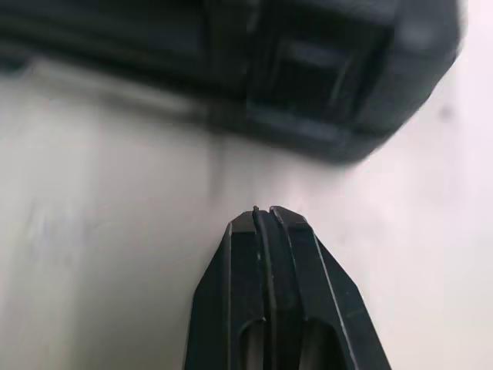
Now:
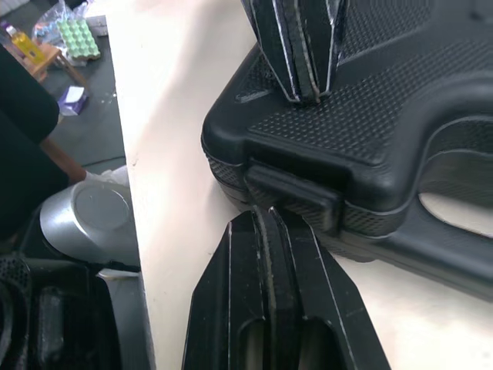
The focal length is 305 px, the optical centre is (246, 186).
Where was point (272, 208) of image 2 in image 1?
on the gripper
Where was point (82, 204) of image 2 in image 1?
out of view
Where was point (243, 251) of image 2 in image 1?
on the gripper
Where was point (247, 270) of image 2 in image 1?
on the gripper
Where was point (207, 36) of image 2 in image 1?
out of view
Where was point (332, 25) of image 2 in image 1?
out of view
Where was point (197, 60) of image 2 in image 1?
out of view
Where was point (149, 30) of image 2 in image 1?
out of view
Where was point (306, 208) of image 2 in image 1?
moved
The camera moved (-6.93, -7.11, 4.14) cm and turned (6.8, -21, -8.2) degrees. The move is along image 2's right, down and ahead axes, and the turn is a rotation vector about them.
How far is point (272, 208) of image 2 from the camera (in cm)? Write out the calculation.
Match in image 1: it moves with the camera, so can't triangulate
Estimated depth ≈ 8.1 cm
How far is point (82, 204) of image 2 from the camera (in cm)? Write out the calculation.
Match in image 1: out of view, so can't triangulate
Estimated depth ≈ 31.6 cm
